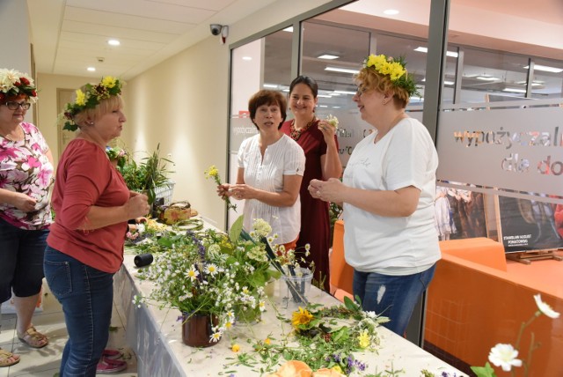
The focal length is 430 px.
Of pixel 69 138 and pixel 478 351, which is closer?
pixel 478 351

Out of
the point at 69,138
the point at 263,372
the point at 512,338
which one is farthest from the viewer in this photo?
the point at 69,138

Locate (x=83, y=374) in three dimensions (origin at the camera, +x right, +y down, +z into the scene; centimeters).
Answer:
(-82, 77, 179)

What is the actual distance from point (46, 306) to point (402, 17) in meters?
3.53

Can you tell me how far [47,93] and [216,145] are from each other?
8017 mm

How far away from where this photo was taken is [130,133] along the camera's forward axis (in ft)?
38.8

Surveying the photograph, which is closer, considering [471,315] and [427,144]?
[427,144]

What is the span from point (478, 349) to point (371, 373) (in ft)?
4.70

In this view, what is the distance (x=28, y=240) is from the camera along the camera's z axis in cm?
267

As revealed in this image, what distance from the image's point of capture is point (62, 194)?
1.68 m

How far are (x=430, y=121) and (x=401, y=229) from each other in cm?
106

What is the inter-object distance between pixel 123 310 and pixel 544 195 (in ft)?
7.11

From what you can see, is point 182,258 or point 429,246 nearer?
point 182,258

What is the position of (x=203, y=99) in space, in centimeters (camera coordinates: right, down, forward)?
(-110, -125, 612)

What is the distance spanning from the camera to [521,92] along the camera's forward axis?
2.04 meters

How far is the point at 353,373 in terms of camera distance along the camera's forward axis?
1.21 meters

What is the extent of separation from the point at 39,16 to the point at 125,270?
4.32m

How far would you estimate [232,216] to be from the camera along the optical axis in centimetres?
524

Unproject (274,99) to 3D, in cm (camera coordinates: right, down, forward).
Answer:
(-4, -49, 241)

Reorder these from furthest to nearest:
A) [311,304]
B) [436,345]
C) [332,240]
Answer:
[332,240] > [436,345] > [311,304]

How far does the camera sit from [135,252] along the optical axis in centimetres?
234

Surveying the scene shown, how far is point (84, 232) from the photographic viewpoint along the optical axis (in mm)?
1689

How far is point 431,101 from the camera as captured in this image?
8.00ft
